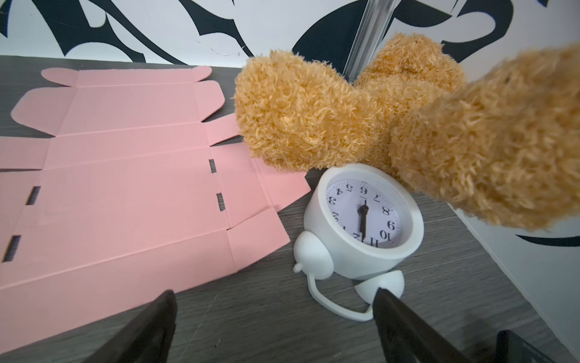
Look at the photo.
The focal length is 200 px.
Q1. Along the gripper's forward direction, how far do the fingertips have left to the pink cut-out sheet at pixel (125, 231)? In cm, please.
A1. Roughly 6.8 cm ahead of the tips.

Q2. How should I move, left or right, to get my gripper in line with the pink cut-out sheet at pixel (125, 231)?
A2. left

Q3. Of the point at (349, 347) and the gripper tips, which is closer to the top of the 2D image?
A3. The gripper tips are nearer the top of the 2D image than the point at (349, 347).

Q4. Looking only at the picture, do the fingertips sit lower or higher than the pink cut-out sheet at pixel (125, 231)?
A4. In the picture, the fingertips appear lower than the pink cut-out sheet at pixel (125, 231).

